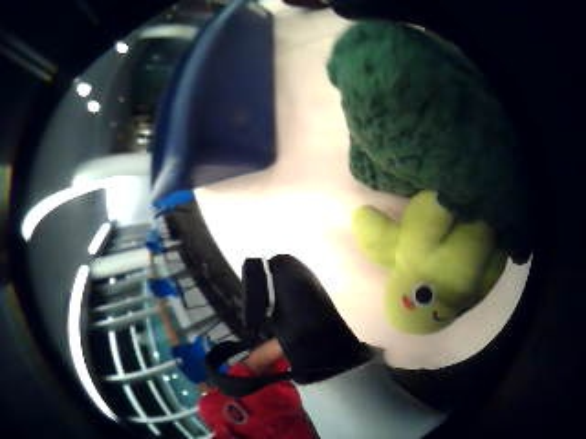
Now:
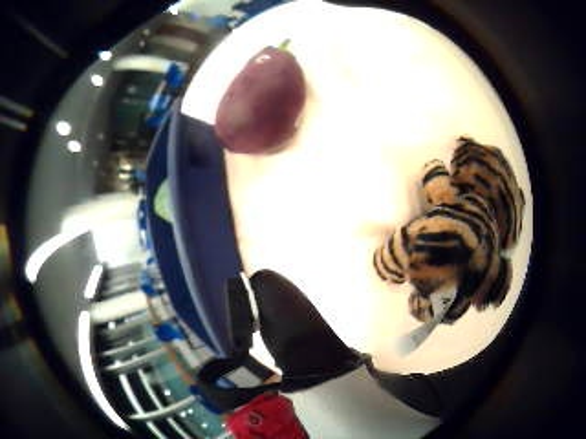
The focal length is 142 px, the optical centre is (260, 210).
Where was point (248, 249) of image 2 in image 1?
[293, 54]
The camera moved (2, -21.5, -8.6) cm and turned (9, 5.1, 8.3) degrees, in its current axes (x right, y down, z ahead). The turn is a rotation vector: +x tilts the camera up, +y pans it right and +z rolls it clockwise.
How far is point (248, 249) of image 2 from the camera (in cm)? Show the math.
In image 1: (293, 54)
Lens distortion: too large to triangulate
Estimated depth ≈ 21.2 cm
